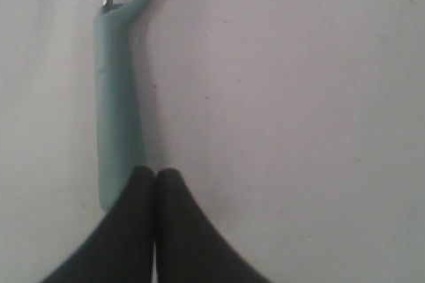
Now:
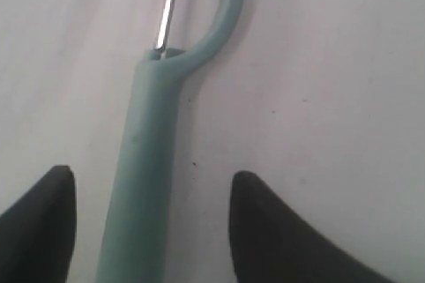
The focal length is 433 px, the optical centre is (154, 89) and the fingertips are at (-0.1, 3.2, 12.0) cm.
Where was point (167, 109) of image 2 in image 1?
[122, 47]
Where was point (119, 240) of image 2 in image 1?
[107, 143]
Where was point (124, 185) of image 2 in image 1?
[102, 106]
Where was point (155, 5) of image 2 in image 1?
out of view
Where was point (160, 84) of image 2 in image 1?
[113, 28]
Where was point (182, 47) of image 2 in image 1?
[125, 1]
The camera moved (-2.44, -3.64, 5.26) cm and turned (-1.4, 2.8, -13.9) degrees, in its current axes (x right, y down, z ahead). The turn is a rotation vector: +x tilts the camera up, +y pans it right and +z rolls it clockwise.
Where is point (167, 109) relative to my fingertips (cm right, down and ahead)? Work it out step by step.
Match in image 1: (122, 47)
Lens distortion: small
Without the rotation = (122, 47) rotated by (1.4, -2.8, 13.9) degrees = (113, 27)
Disparity in y = 27 - 109 = -82 px
Pixels from centre = 27 - 89 = -62 px
Depth = (focal length * move down - pixels from centre * move ahead) / disparity = (433 * (-3.64) - (-62) * 5.26) / (-82) = (-1576.12 - (-326.12)) / (-82) = -1250 / (-82) = 15.2 cm
Right of the camera = (x - centre x) * depth / focal length = (167 - 154) * 15.2 / 433 = 0.5 cm
Down from the camera = (y - centre y) * depth / focal length = (109 - 89) * 15.2 / 433 = 0.7 cm
Offset = (right, down, depth) - fingertips = (0.5, 0.7, 15.2) - (-0.1, 3.2, 12.0) = (0.6, -2.5, 3.2) cm
Is that point where the fingertips would close? no
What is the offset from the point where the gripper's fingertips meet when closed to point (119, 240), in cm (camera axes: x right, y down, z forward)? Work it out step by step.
Match in image 1: (107, 143)
Lens distortion: small
Without the rotation = (107, 143) rotated by (1.4, -2.8, 13.9) degrees = (75, 117)
Disparity in y = 117 - 240 = -123 px
Pixels from centre = 117 - 89 = 28 px
Depth = (focal length * move down - pixels from centre * move ahead) / disparity = (433 * (-3.64) - 28 * 5.26) / (-123) = (-1576.12 - 147.28) / (-123) = -1723.4 / (-123) = 14.0 cm
Right of the camera = (x - centre x) * depth / focal length = (119 - 154) * 14.0 / 433 = -1.1 cm
Down from the camera = (y - centre y) * depth / focal length = (240 - 89) * 14.0 / 433 = 4.9 cm
Offset = (right, down, depth) - fingertips = (-1.1, 4.9, 14.0) - (-0.1, 3.2, 12.0) = (-1.0, 1.7, 2.0) cm
Is that point where the fingertips would close? no
